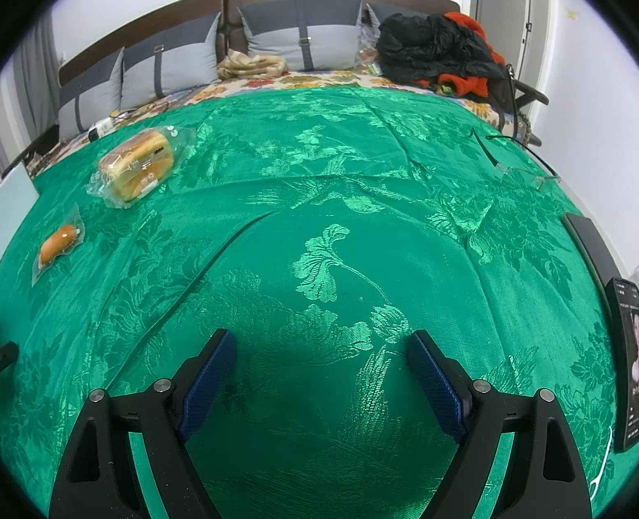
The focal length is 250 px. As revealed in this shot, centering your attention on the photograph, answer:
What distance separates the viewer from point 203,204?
185 mm

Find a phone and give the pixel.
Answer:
(631, 363)

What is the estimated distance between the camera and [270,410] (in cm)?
9.7

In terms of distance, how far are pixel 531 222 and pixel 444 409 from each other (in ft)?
0.677

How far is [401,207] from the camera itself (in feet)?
0.587

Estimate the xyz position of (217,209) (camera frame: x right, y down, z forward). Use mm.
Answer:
(-78, -38, 181)

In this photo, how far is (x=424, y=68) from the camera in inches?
28.82

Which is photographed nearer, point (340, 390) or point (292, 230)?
point (340, 390)

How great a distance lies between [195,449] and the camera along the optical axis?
0.082 m

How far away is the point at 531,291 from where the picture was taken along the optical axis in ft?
0.426

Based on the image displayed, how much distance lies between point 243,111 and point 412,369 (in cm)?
39.9

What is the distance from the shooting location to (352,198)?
0.185m

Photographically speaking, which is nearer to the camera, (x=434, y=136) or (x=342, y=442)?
(x=342, y=442)

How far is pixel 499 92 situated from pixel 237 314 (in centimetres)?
122.0

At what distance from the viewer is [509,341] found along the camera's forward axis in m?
0.110

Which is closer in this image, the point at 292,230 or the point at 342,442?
the point at 342,442

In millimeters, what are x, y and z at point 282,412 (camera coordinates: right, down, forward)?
(-16, 67, 97)

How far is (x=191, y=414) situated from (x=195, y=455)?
4.8 centimetres
